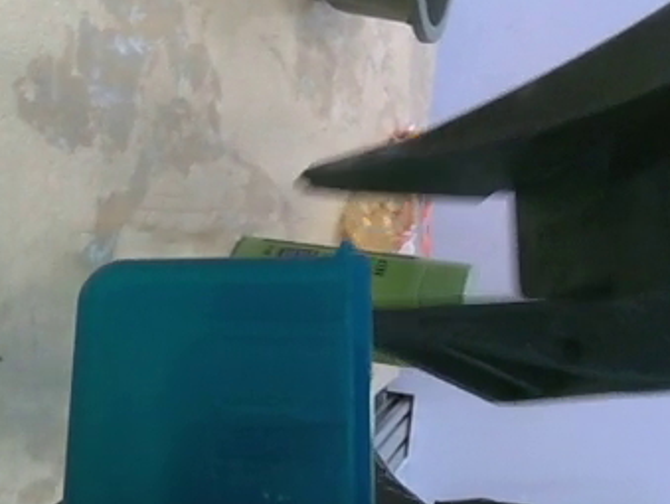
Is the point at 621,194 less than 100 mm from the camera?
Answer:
No.
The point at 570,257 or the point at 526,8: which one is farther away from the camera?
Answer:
The point at 526,8.
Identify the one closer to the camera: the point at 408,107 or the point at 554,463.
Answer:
The point at 408,107.
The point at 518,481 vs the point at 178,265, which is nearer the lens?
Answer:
The point at 178,265.
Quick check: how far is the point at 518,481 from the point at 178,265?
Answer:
805 mm.
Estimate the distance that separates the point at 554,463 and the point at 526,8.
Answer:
469 mm.
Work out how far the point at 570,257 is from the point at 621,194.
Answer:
26 mm.
